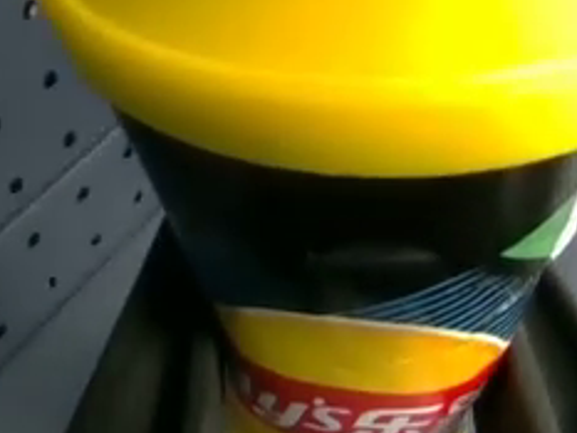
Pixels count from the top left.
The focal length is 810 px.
> how far apart the surface at column 6, row 265 and the surface at column 55, row 320
In cm, please. Format: JSON
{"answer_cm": 3.4}
> Between the surface at column 30, row 303 and the surface at column 288, row 340, what's the distance (cm)? Format: JSON
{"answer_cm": 22.9}
> Give me the depth of the surface at column 55, row 320. In cm, please. Format: JSON
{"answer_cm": 29.9}
> For this photo, is the surface at column 30, row 303 or the surface at column 288, row 340 closer to the camera? Format: JSON
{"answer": "surface at column 288, row 340"}
> Need depth of the surface at column 6, row 265 from the camera. In cm, please. Format: JSON
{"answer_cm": 27.5}
> Quick one: depth of the surface at column 73, row 364 (cm)? Format: JSON
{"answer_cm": 28.3}
